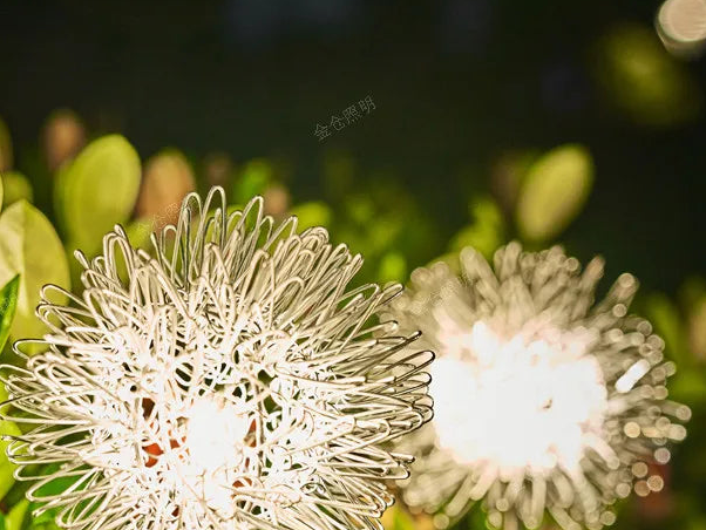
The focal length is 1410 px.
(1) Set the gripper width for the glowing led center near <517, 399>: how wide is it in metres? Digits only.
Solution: 0.085
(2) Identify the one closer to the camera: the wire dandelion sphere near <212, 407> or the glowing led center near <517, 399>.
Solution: wire dandelion sphere
